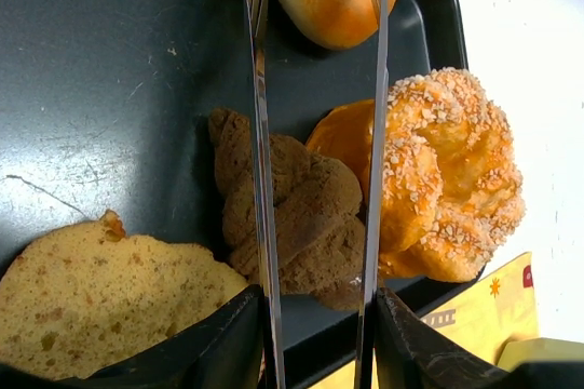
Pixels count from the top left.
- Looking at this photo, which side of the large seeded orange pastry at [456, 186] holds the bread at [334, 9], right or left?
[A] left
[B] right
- [A] left
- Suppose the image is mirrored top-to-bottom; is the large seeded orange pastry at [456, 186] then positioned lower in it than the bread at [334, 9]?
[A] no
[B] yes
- [A] no
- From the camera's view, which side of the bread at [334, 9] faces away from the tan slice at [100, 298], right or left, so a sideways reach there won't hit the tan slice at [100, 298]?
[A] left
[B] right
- [B] right
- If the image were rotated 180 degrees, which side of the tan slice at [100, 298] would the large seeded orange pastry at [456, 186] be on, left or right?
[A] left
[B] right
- [A] left
